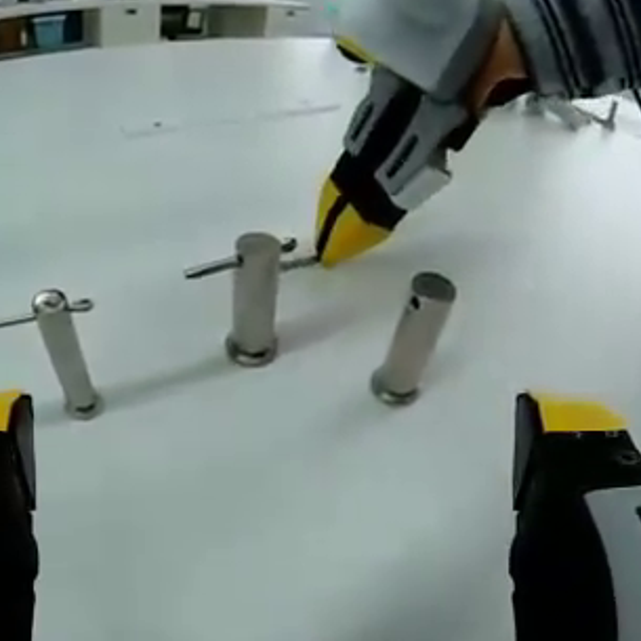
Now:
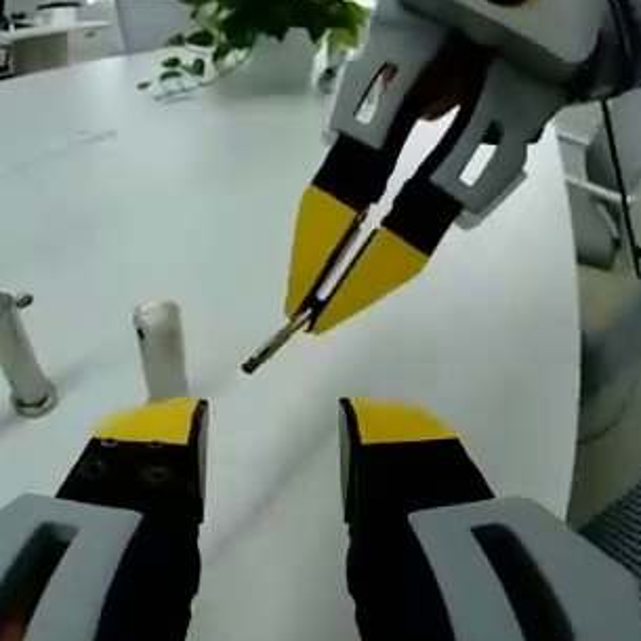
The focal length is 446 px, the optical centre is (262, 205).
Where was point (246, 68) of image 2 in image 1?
hidden
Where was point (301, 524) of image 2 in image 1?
[495, 526]
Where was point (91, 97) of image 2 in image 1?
[304, 71]
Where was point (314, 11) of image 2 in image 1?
hidden
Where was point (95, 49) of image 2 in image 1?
[295, 27]
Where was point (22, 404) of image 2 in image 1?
[239, 352]
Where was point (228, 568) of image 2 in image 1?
[420, 559]
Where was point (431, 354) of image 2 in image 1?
[623, 389]
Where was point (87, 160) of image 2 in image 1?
[307, 129]
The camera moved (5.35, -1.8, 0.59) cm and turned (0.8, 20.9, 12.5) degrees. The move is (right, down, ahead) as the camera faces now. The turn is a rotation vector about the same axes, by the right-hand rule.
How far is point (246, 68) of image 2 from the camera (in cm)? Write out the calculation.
In image 1: hidden, so can't triangulate
Depth by eye ≈ 91.6 cm
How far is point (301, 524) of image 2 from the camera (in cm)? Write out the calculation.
In image 1: (495, 526)
Lens distortion: too large to triangulate
Depth by eye ≈ 15.1 cm
